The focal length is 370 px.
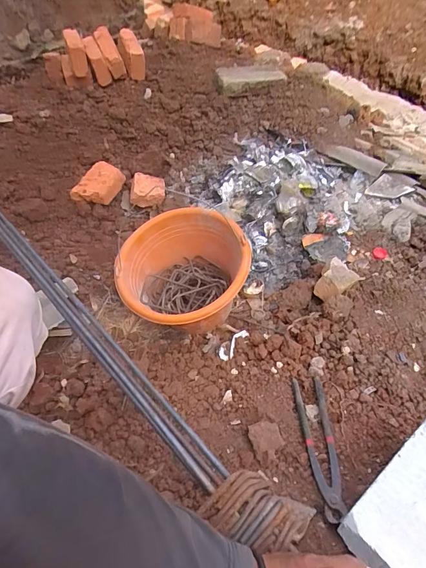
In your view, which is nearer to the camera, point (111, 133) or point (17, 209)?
point (17, 209)

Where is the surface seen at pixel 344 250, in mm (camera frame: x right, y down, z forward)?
(299, -76, 834)

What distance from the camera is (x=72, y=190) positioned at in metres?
0.875

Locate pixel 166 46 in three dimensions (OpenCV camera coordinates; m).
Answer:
(-0.149, -0.753, 1.163)

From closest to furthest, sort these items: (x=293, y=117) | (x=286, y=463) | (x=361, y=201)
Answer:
1. (x=286, y=463)
2. (x=361, y=201)
3. (x=293, y=117)

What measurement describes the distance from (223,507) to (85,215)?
739mm

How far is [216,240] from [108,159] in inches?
16.60

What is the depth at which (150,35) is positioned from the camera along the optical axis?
131.5 cm

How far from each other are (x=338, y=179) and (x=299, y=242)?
25.0 centimetres

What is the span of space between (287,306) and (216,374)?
0.210m

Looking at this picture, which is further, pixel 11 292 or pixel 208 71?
pixel 208 71

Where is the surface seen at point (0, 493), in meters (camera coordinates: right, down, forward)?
(-0.120, 0.119, 0.208)

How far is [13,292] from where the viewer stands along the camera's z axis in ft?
1.261

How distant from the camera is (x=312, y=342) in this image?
690mm

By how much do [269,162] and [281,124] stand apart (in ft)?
0.610

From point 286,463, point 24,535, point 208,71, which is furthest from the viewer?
point 208,71

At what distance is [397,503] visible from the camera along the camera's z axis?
420 mm

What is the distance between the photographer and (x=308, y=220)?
899 mm

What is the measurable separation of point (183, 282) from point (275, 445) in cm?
33.9

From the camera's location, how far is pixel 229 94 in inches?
42.04

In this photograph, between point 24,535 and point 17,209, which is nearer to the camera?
point 24,535

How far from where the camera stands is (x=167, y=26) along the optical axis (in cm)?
126.8

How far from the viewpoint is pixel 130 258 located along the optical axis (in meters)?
0.710
